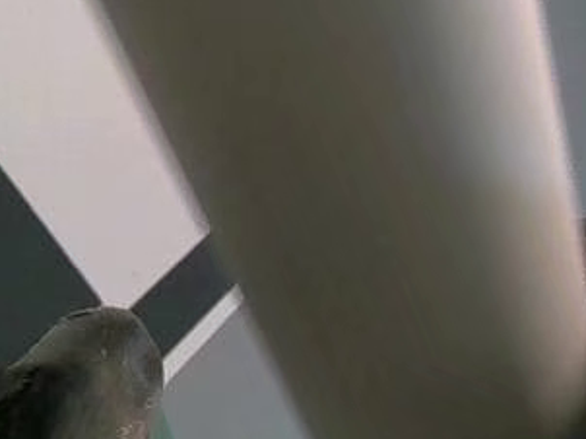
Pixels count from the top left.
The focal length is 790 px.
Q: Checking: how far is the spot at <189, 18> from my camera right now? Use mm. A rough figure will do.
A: around 62mm
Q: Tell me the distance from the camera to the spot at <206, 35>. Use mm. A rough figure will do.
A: around 62mm
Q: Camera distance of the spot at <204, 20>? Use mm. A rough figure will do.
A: around 61mm
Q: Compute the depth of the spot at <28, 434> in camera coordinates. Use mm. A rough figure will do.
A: around 68mm
